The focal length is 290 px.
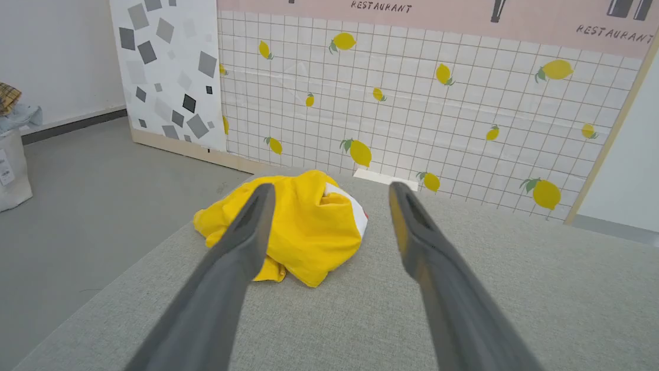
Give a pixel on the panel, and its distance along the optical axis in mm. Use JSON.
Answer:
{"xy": [162, 58], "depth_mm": 1108}

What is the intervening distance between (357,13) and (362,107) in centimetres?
28.0

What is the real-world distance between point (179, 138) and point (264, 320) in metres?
1.241

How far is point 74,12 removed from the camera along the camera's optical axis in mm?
1262

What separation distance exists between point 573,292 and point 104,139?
185.1 cm

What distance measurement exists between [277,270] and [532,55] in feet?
2.804

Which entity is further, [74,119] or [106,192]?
[74,119]

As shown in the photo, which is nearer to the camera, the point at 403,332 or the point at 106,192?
the point at 403,332

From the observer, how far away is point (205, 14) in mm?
967

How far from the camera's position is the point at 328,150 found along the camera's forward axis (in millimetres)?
1065

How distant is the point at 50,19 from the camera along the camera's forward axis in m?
1.184

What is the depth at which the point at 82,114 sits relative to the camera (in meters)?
1.465

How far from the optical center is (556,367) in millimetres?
240

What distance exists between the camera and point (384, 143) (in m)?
0.982

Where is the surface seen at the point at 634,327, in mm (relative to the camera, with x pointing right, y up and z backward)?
(297, -139, -277)

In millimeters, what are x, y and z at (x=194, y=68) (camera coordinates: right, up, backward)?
(-523, 456, -1079)

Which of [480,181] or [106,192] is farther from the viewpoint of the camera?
[106,192]

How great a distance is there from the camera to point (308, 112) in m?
1.021
